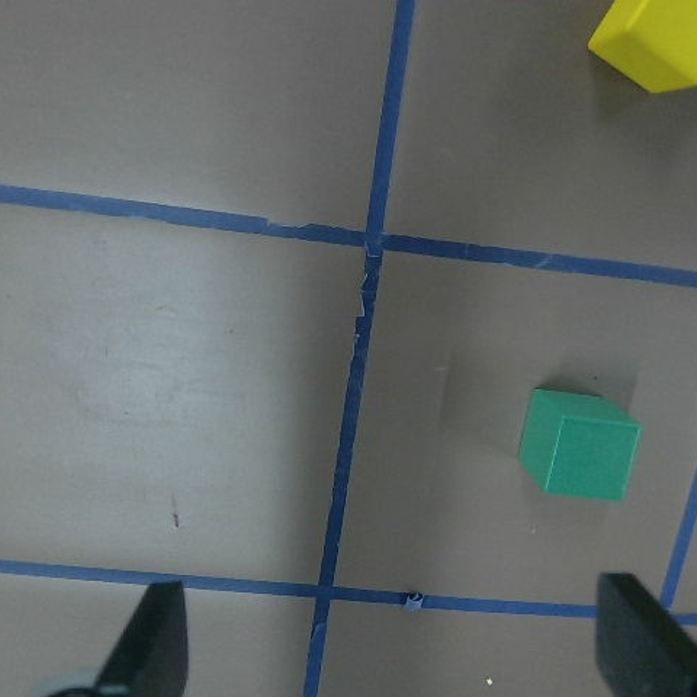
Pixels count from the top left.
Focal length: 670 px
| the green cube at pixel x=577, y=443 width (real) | 67mm |
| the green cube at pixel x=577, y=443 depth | 384mm |
